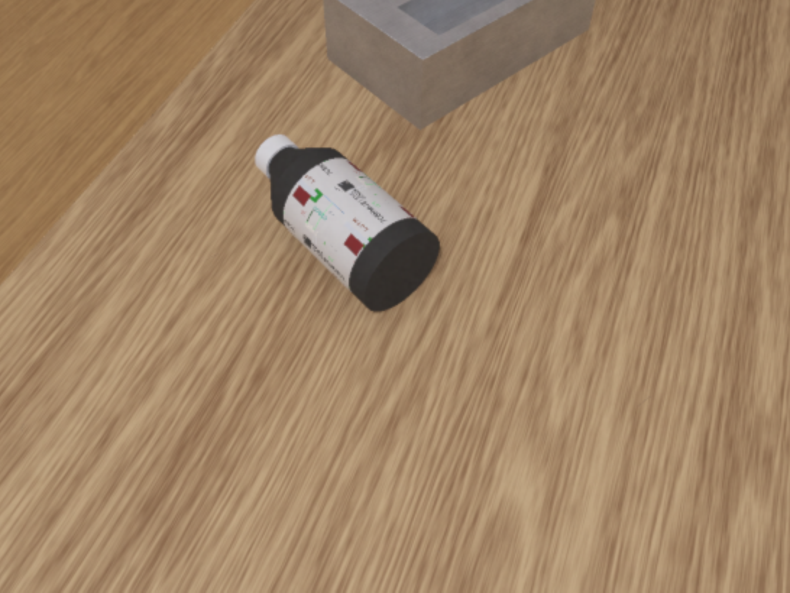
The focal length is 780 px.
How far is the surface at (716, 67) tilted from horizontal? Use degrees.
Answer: 0
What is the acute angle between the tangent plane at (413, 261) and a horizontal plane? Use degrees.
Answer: 90
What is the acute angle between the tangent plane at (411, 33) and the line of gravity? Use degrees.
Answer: 90
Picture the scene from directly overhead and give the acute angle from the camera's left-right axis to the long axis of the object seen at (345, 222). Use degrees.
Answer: 49
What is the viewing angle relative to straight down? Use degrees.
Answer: 36
